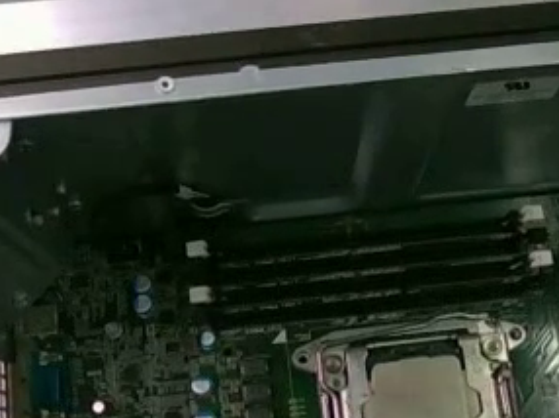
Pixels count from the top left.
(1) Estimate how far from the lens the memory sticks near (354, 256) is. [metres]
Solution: 0.351 m.
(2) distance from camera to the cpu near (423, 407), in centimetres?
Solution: 32.4 cm.
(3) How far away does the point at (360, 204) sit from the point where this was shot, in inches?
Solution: 13.9 in.
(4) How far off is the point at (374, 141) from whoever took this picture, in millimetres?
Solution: 271 mm.
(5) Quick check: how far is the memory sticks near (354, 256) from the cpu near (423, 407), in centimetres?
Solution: 7.3 cm.
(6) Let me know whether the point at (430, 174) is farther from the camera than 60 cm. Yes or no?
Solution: No.
